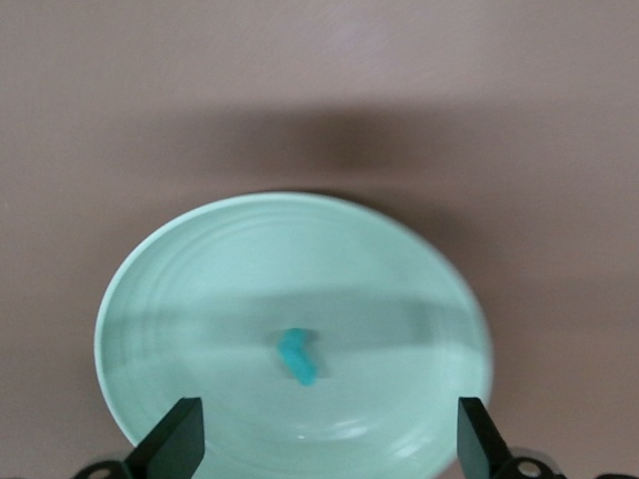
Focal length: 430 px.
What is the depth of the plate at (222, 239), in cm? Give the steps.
Actual size ≈ 19.3 cm
Edge pixels: (93, 348), (491, 348)
Size in pixels = 491 - 93 = 398 px
Depth = focal length · actual size / size in pixels = 430 · 19.3 / 398 = 20.9 cm
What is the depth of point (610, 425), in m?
0.261
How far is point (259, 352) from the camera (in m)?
0.234
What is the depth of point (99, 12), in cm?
18.3
